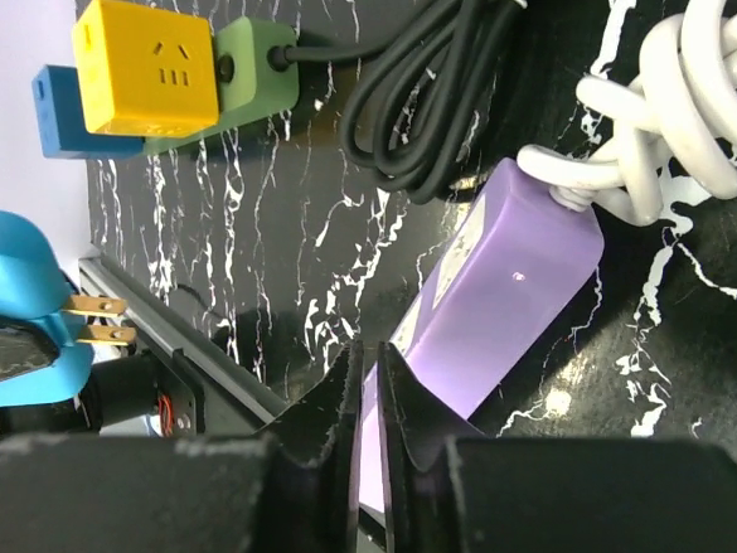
Quick one: depth of the spot at column 0, row 357?
1: 5.1 inches
2: 2.4 inches
1
At what distance from the camera does the spot at column 586, row 72 appear?
1: 6.6 inches
2: 4.2 inches
1
Camera-to-spot at column 536, row 202 range?
1: 3.8 inches
2: 5.6 inches
2
Estimate the distance between the camera and the spot at column 18, row 200.
1: 53.7 inches
2: 25.5 inches
2
Are the camera and the spot at column 641, row 248 less than 2.9 inches apart?
1: Yes
2: No
2
How far is the spot at column 232, row 426 from me, looking through this camera?
1: 16.1 inches
2: 34.4 inches
1
From where this photo was taken, how far away is the spot at column 481, row 358?
1: 9.8 inches
2: 6.3 inches
3: 4.0 inches
4: 15.4 inches
2
Checking: how far is the spot at column 0, row 357 from the spot at column 481, row 358?
1: 9.6 inches
2: 5.4 inches
2
